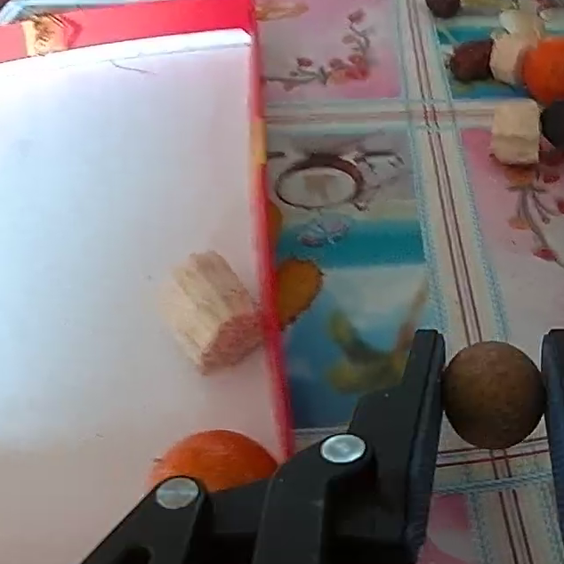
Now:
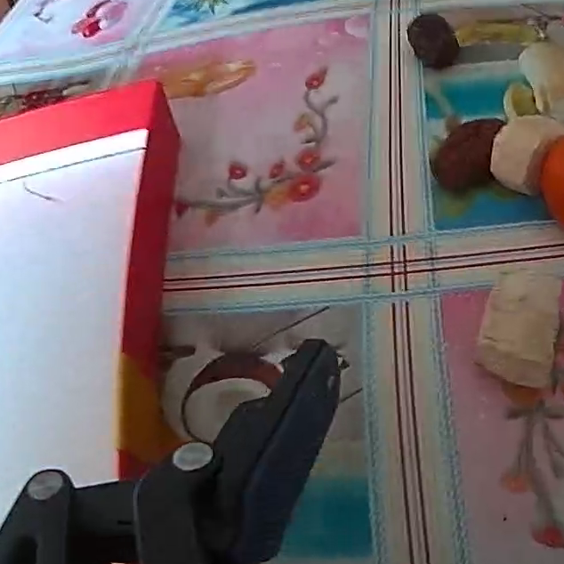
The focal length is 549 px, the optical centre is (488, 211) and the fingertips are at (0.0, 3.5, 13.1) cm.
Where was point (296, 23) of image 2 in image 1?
out of view
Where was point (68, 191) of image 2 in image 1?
[161, 68]
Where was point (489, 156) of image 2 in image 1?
[487, 57]
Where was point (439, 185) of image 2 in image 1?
[453, 76]
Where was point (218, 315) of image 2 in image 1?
[301, 136]
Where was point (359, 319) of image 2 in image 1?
[406, 138]
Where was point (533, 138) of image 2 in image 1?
[518, 44]
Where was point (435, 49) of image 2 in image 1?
[445, 2]
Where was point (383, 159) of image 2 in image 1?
[412, 61]
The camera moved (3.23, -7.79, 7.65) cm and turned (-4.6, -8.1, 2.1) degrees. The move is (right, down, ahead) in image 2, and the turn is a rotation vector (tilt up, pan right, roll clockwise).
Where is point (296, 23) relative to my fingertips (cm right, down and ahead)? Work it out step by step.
Same point in image 1: out of view, so can't triangulate
Estimated depth ≈ 24.1 cm
Right of the camera ≈ -9.2 cm
Down from the camera ≈ -9.0 cm
Offset = (right, down, depth) - fingertips = (-9.2, -9.0, 24.1) - (0.0, 3.5, 13.1) = (-9.2, -12.5, 11.0) cm
Between the fingers? no
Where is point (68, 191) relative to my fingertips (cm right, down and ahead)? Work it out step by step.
Same point in image 1: (161, 68)
Lens distortion: too large to triangulate
Estimated depth ≈ 16.8 cm
Right of the camera ≈ -16.5 cm
Down from the camera ≈ -0.8 cm
Offset = (right, down, depth) - fingertips = (-16.5, -0.8, 16.8) - (0.0, 3.5, 13.1) = (-16.5, -4.3, 3.7) cm
Between the fingers? no
